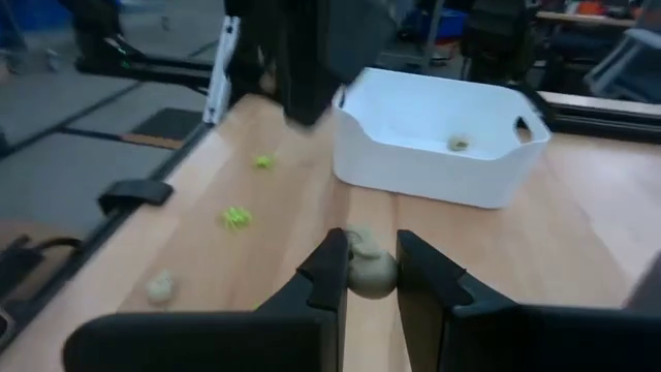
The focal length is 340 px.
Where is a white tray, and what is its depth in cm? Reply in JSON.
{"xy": [414, 112], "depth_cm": 41.1}
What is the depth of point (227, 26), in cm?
45.4
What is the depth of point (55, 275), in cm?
23.3
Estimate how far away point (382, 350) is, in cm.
20.8
